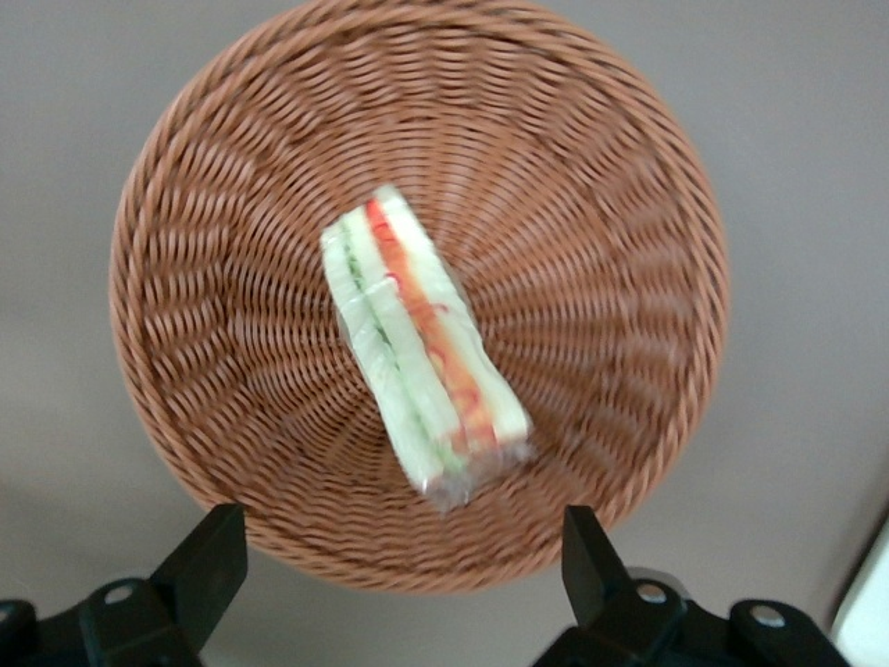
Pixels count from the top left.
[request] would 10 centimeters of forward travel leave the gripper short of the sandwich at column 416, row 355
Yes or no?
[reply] no
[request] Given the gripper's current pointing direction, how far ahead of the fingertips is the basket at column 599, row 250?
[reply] ~13.9 centimeters
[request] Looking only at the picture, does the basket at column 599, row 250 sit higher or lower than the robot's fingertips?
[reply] higher
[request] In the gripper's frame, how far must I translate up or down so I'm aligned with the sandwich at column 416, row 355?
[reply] up by 3.9 centimeters
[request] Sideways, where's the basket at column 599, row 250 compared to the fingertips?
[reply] right by 9.4 centimeters
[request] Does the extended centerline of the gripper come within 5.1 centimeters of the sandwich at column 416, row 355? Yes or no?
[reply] yes
